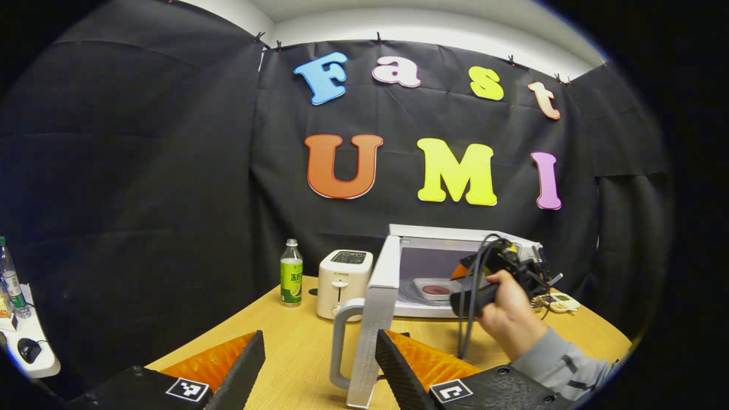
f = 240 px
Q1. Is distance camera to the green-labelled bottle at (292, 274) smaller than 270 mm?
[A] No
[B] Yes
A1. A

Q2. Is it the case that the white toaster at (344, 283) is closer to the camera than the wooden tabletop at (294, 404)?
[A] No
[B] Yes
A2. A

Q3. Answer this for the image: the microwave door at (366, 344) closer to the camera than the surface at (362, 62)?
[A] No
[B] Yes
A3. B

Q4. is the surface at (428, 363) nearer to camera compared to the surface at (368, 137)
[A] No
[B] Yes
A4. B

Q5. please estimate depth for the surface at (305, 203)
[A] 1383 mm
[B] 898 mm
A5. B

